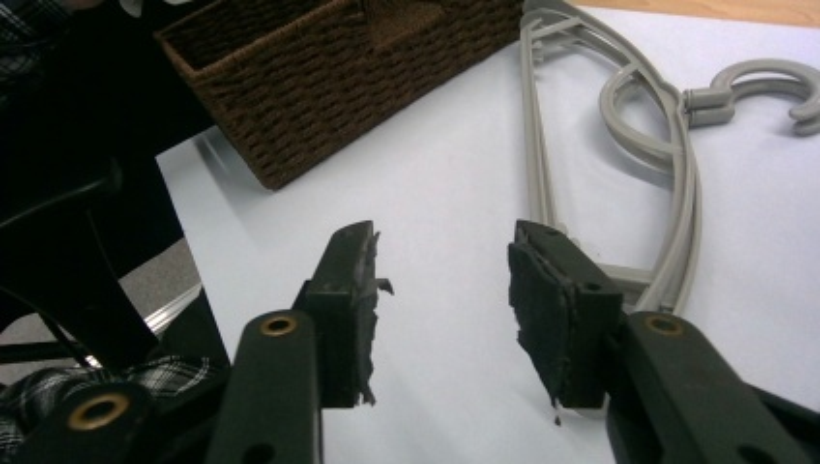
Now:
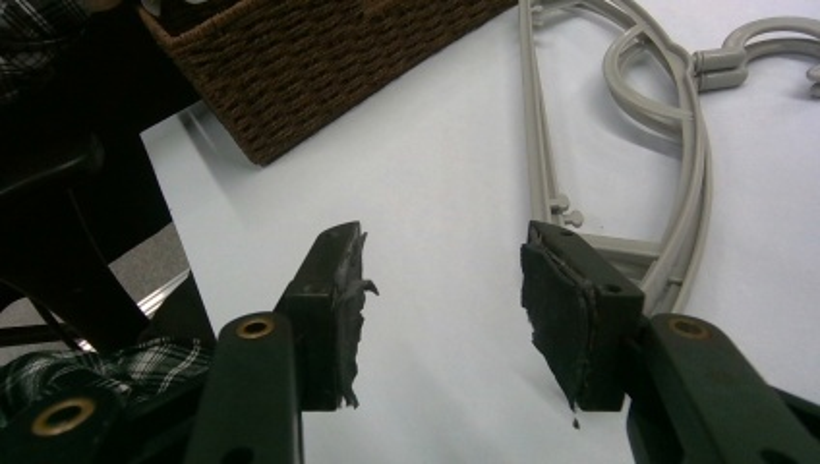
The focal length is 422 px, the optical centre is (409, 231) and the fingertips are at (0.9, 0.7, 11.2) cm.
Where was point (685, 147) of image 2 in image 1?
[676, 180]
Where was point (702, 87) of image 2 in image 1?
[693, 123]
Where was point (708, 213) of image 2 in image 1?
[698, 242]
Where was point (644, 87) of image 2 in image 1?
[638, 122]
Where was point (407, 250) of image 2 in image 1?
[413, 273]
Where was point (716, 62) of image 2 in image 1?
[705, 100]
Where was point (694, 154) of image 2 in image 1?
[684, 186]
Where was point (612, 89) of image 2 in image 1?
[608, 124]
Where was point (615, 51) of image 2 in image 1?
[611, 87]
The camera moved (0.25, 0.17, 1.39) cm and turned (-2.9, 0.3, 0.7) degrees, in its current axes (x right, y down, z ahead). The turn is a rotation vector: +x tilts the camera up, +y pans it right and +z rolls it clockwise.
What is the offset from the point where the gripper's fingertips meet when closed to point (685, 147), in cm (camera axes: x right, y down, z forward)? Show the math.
In image 1: (676, 180)
Lens distortion: small
Without the rotation = (676, 180) rotated by (2.9, -0.3, -0.7) degrees = (674, 155)
Parallax in x = 674 - 685 = -11 px
Pixels from centre = 674 - 409 = 265 px
Depth = (focal length * move right - pixels from centre * move ahead) / parallax = (422 * 0.25 - 265 * 1.39) / (-11) = (105.5 - 368.35) / (-11) = -262.85 / (-11) = 23.9 cm
Right of the camera: about 15.9 cm
Down from the camera: about -4.8 cm
From the fingertips = (right, down, depth) - fingertips = (15.9, -4.8, 23.9) - (0.9, 0.7, 11.2) = (15.0, -5.5, 12.7) cm
Between the fingers? no
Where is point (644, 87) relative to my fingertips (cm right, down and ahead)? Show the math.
In image 1: (638, 122)
Lens distortion: small
Without the rotation = (638, 122) rotated by (2.9, -0.3, -0.7) degrees = (637, 96)
Parallax in y = 96 - 87 = 9 px, too small to triangulate
Depth: about 29.9 cm
Right of the camera: about 16.9 cm
Down from the camera: about -10.3 cm
From the fingertips = (right, down, depth) - fingertips = (16.9, -10.3, 29.9) - (0.9, 0.7, 11.2) = (16.0, -11.0, 18.7) cm
Between the fingers? no
